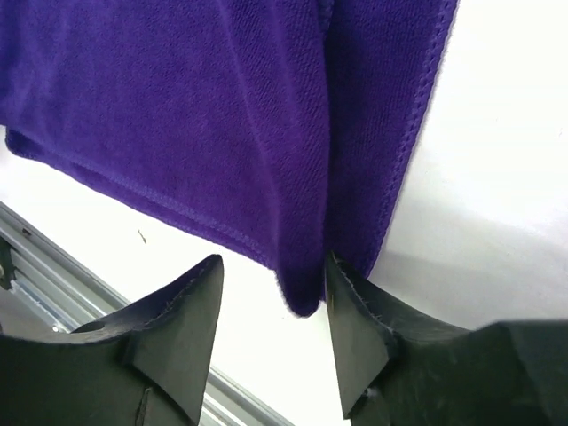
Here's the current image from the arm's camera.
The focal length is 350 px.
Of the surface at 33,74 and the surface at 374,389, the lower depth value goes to the surface at 374,389.
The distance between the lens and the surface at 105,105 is 19.2 centimetres.
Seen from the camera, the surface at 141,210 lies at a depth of 21.5 centimetres.
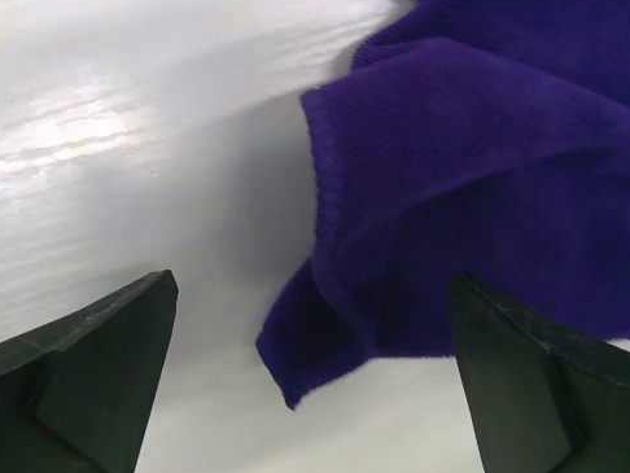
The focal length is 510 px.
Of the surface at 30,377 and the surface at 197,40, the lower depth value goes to the surface at 30,377.
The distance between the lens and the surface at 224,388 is 17.7 centimetres.
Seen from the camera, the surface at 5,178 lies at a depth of 14.6 centimetres.
